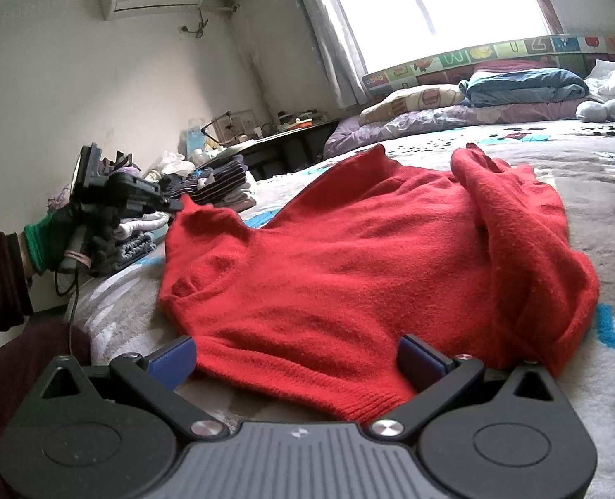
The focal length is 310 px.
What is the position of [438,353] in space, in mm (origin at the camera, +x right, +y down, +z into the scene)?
(49, 38, 103)

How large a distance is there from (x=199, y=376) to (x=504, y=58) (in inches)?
71.01

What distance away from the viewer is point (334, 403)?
11.6cm

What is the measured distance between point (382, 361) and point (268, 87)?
2563mm

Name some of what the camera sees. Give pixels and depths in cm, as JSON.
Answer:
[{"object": "red sweater", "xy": [363, 269], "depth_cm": 21.0}, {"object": "ridge", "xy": [520, 236], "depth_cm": 11.2}]

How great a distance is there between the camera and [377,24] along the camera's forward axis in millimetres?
1540

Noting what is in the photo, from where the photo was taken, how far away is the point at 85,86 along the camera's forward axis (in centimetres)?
140.5

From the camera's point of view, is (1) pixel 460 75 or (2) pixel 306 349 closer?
(2) pixel 306 349

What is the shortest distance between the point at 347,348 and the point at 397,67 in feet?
6.097

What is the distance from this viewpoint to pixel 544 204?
0.630 ft

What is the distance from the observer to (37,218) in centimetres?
130.7

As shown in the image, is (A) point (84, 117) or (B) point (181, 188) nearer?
(B) point (181, 188)

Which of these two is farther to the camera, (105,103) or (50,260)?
(105,103)

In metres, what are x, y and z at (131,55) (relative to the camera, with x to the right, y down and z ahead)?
(-1.216, -1.393, 1.588)

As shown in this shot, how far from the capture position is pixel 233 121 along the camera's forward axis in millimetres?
2054

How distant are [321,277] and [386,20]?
2.011m

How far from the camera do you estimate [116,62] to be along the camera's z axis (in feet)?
5.005

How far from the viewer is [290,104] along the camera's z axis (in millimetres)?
2201
